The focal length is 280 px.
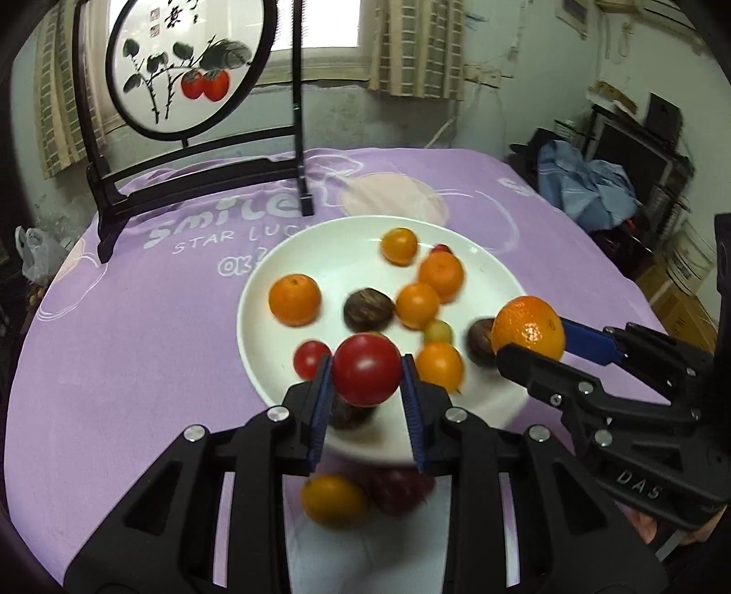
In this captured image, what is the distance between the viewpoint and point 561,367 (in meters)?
0.09

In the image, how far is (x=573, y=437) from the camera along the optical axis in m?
0.07

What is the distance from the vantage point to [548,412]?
0.606 feet

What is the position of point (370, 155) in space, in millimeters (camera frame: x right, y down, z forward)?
(9, -253, 485)

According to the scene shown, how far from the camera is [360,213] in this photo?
361 mm

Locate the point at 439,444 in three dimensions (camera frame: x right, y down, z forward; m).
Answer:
(0.021, 0.044, 0.069)

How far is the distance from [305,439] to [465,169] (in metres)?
0.53

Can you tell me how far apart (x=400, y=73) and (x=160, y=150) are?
84.8 centimetres

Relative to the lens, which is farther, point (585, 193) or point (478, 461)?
point (585, 193)

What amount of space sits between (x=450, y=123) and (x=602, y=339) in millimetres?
1092

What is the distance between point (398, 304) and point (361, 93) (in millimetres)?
922

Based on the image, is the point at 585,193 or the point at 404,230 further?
the point at 585,193

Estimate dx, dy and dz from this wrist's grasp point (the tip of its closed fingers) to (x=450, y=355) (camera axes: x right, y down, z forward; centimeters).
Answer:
(5.8, 1.0, 5.3)

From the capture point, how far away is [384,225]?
30.7 cm

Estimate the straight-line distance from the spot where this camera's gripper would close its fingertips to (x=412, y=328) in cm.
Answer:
10.7

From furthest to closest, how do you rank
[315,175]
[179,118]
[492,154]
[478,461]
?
[492,154], [315,175], [179,118], [478,461]

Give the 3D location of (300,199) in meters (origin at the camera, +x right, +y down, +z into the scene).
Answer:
(-0.088, -0.123, 0.362)

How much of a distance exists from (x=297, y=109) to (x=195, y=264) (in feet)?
0.77

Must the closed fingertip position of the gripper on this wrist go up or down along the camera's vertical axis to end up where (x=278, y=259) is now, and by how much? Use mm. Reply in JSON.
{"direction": "up", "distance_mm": 63}

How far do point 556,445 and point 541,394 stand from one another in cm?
4.3

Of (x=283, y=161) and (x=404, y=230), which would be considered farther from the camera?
(x=283, y=161)

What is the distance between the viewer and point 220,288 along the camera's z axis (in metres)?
0.26

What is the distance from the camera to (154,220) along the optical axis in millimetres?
349

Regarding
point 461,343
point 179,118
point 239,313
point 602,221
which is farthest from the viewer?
point 602,221

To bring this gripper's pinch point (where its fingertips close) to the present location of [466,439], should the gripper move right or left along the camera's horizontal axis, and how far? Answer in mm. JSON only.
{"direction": "right", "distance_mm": 28}

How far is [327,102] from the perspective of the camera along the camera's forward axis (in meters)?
0.82

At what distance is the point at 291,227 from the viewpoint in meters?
0.33
